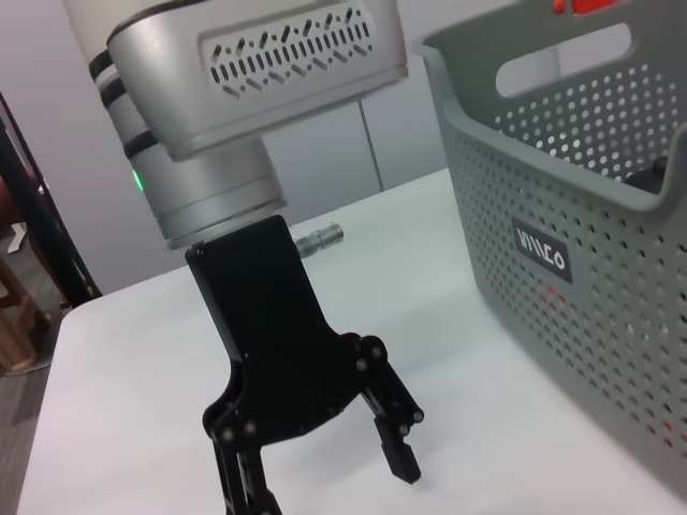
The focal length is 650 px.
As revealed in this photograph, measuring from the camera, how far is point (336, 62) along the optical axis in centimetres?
25.1

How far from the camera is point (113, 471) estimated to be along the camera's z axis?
43.9 cm

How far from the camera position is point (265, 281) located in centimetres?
28.3

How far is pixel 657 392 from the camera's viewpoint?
0.281 meters

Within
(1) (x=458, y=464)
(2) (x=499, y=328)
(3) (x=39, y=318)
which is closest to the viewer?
(1) (x=458, y=464)

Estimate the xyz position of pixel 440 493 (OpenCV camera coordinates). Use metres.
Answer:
(0.048, 0.123, 0.348)

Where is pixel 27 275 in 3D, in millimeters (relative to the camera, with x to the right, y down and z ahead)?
(-1543, 66, 3138)

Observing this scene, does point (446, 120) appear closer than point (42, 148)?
Yes

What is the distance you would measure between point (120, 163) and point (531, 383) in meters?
0.569

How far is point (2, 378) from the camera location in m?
2.349

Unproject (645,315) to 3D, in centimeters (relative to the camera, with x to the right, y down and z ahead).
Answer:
(12.1, 2.2, 26.8)

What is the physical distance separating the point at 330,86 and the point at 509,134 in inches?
10.75

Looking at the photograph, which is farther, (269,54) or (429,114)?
(429,114)

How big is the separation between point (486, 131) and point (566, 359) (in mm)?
131

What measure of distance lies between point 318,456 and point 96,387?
0.239 meters

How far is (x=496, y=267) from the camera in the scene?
41.8cm

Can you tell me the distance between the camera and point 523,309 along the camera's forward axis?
0.392 meters

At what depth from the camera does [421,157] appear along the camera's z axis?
0.819 metres

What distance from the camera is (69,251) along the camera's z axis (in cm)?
106.1

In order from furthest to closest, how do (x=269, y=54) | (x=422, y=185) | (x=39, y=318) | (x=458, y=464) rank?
(x=39, y=318) → (x=422, y=185) → (x=458, y=464) → (x=269, y=54)

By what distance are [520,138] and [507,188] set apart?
16.3cm

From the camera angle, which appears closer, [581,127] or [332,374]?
[332,374]

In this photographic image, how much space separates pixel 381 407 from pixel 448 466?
0.066 m
